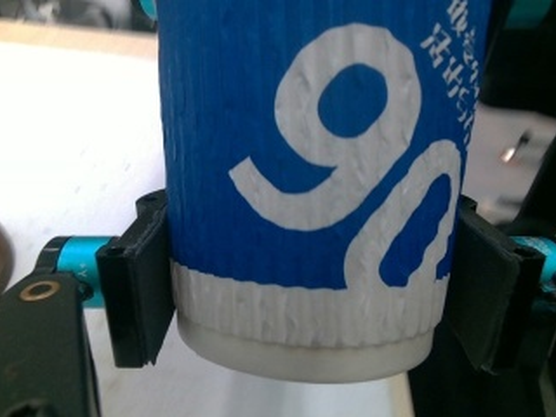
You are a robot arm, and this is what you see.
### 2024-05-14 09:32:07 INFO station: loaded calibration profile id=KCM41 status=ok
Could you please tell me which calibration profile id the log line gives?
The calibration profile id in the log line is KCM41.

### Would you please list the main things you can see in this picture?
There is a blue and white cup, a gripper with black pads and teal parts, and a white surface behind them.

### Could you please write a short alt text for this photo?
A robot gripper holds a ribbed paper cup above a pale surface.

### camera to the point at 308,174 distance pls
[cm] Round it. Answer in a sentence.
From the viewpoint of this photo, the point at 308,174 is 7 centimeters away.

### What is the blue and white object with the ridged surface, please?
A paper cup

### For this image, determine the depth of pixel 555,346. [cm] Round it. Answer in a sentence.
From where the picture was taken, pixel 555,346 is about 7 centimeters away.

